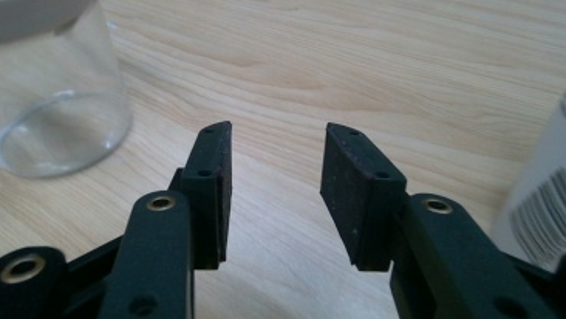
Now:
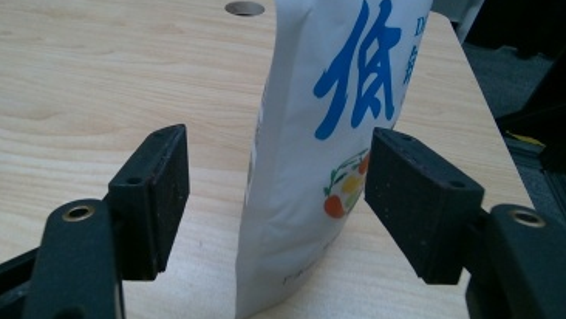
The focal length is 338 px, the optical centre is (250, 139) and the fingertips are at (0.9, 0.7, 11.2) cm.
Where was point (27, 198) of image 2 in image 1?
[249, 140]
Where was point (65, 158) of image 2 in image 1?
[277, 108]
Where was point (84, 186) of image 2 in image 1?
[302, 138]
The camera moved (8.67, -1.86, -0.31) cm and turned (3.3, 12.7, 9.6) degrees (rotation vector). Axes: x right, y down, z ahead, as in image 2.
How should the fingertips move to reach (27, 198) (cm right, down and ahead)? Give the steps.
In image 1: (249, 140)
Lens distortion: small
Without the rotation = (249, 140) rotated by (-3.3, -12.7, -9.6) degrees = (175, 166)
Shift in x = 175 - 27 = 148 px
Pixels from centre = 175 - 250 = -75 px
Depth = (focal length × move right - pixels from centre × move ahead) / shift = (338 × 8.67 - (-75) × (-0.31)) / 148 = (2930.46 - 23.25) / 148 = 2907.21 / 148 = 19.6 cm
Right of the camera ≈ -13.1 cm
Down from the camera ≈ 3.5 cm
Offset = (right, down, depth) - fingertips = (-13.1, 3.5, 19.6) - (0.9, 0.7, 11.2) = (-14.0, 2.8, 8.4) cm
If I closed now, would that point be between the fingertips? no
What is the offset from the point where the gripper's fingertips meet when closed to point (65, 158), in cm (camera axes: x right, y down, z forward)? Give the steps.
In image 1: (277, 108)
Lens distortion: small
Without the rotation = (277, 108) rotated by (-3.3, -12.7, -9.6) degrees = (198, 130)
Shift in x = 198 - 65 = 133 px
Pixels from centre = 198 - 250 = -52 px
Depth = (focal length × move right - pixels from centre × move ahead) / shift = (338 × 8.67 - (-52) × (-0.31)) / 133 = (2930.46 - 16.12) / 133 = 2914.34 / 133 = 21.9 cm
Right of the camera = (x - centre x) × depth / focal length = (65 - 250) × 21.9 / 338 = -12.0 cm
Down from the camera = (y - centre y) × depth / focal length = (158 - 139) × 21.9 / 338 = 1.2 cm
Offset = (right, down, depth) - fingertips = (-12.0, 1.2, 21.9) - (0.9, 0.7, 11.2) = (-12.9, 0.5, 10.7) cm
If I closed now, would that point be between the fingertips? no
